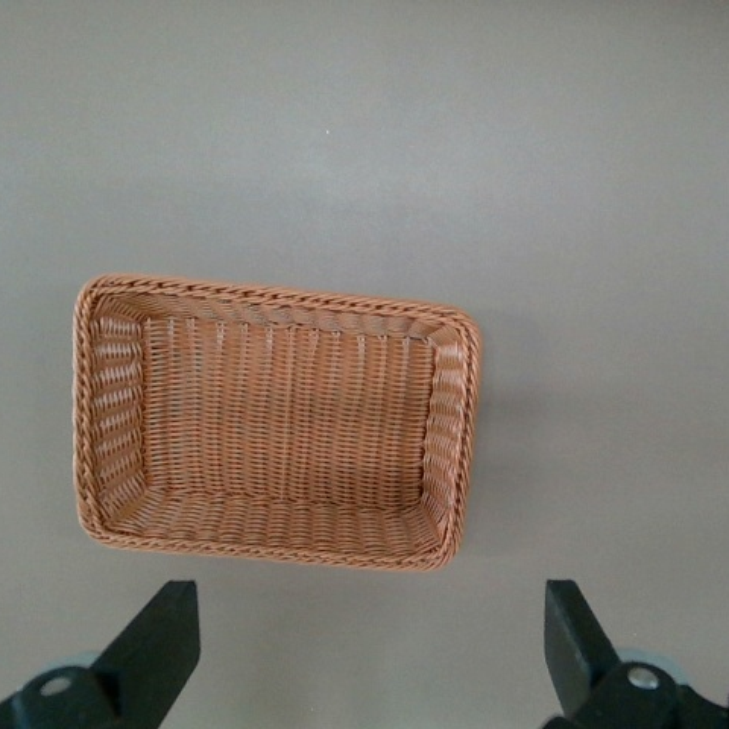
Teleop here, how wide is the brown basket so I can set the jaws?

~23.8 cm.

Longest side of the brown basket — how long?

~34.0 cm.

Quick one: depth of the brown basket?

~56.5 cm.

